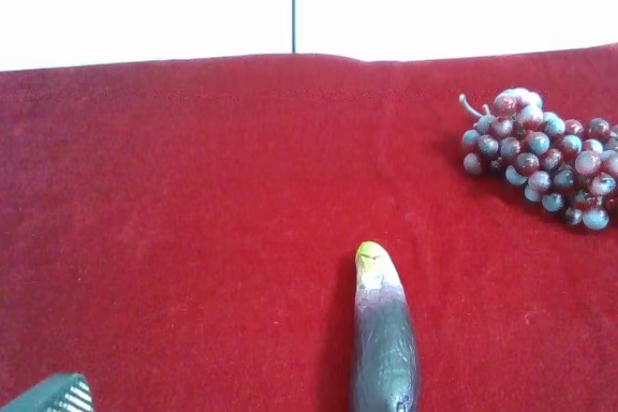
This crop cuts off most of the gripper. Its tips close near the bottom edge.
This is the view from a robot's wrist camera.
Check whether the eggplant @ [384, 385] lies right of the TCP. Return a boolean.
True
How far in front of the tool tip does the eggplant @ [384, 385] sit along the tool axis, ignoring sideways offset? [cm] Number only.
22.2
